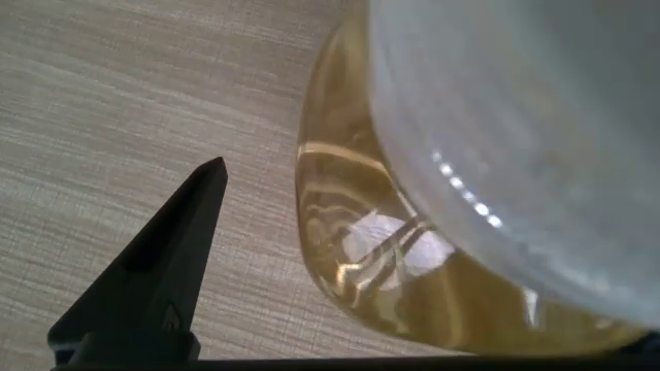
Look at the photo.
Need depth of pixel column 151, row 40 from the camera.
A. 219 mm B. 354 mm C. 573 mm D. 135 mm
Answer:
A. 219 mm
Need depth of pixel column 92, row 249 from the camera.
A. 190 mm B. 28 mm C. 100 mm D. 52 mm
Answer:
A. 190 mm
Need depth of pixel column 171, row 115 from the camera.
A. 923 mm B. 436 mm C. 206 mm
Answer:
C. 206 mm
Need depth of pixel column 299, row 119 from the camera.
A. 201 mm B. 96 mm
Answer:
A. 201 mm
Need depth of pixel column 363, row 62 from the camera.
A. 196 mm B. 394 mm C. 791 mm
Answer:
A. 196 mm
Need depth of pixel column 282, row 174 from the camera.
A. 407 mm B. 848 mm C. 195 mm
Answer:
C. 195 mm
